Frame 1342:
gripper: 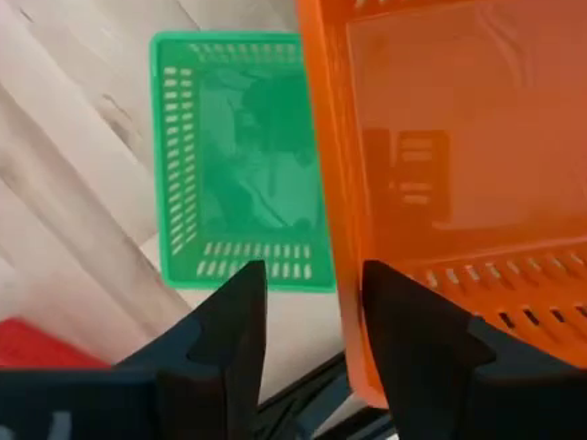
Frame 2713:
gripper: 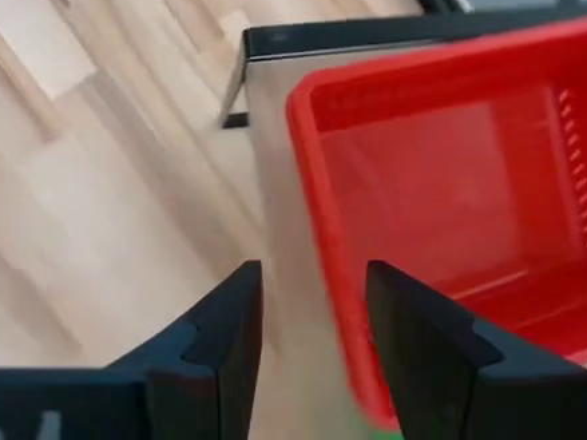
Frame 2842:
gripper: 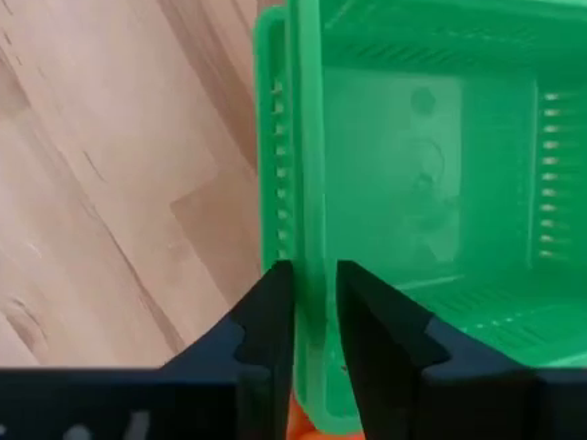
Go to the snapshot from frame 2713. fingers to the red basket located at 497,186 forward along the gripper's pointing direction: 10.5 cm
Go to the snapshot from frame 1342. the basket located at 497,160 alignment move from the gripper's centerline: right: 8.4 cm / up: 0.7 cm
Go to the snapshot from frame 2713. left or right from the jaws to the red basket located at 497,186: right
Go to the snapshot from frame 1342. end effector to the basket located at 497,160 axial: 8.7 cm
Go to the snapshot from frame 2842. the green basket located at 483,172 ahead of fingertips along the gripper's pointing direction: 10.7 cm
